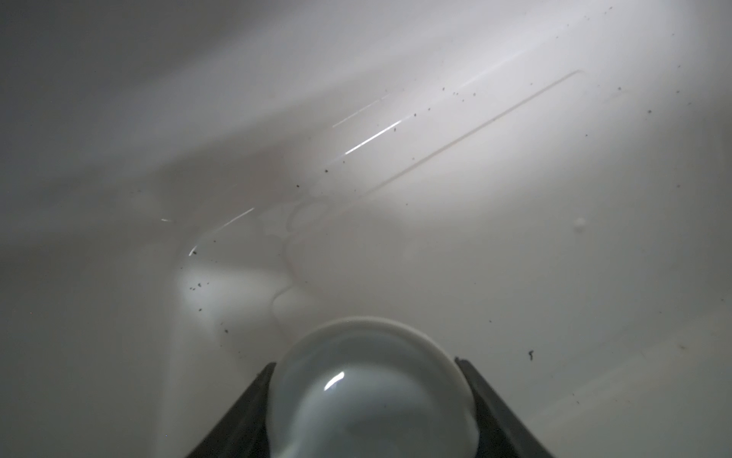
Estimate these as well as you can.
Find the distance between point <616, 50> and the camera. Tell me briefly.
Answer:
The depth is 12.6 cm.
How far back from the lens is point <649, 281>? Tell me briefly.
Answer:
Estimated at 14.7 cm.
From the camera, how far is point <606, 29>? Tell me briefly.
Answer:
12.4 cm from the camera.
